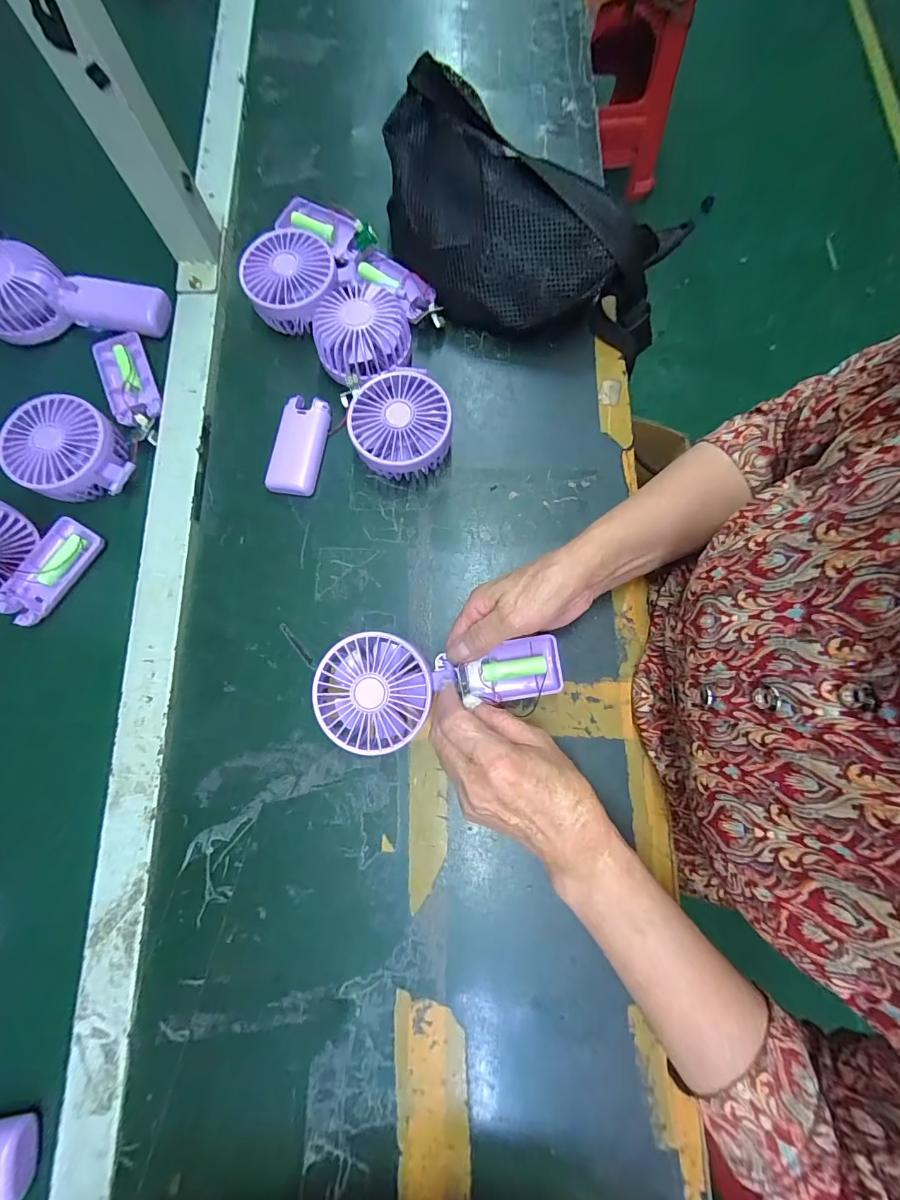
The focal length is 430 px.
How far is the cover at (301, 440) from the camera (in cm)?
38.9
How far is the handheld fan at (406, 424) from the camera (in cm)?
36.8
